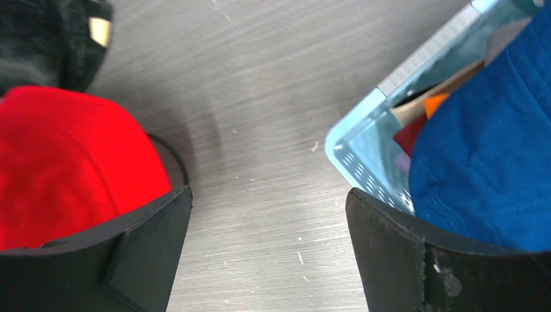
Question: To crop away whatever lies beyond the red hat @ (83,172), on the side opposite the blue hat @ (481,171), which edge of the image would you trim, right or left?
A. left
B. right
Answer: A

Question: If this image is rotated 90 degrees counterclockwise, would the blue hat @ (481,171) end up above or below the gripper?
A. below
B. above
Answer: B

